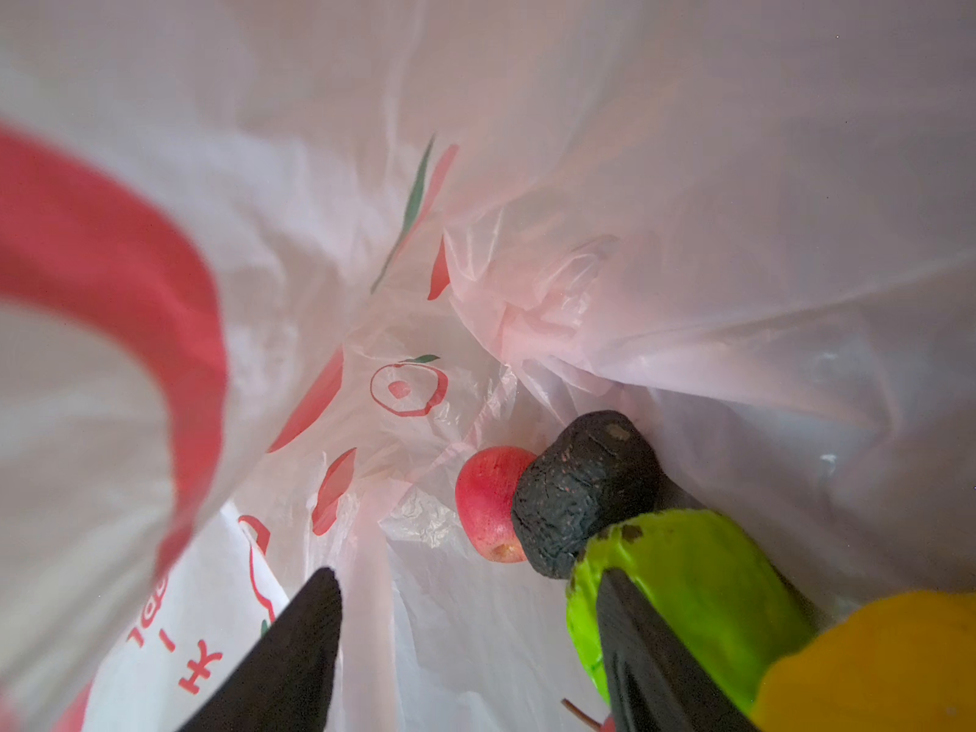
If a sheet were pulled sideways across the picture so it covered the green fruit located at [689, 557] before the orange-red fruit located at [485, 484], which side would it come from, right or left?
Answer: Right.
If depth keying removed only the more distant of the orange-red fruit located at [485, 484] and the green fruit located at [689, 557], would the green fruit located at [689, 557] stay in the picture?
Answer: Yes.
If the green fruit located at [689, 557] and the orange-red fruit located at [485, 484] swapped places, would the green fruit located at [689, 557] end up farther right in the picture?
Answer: No.
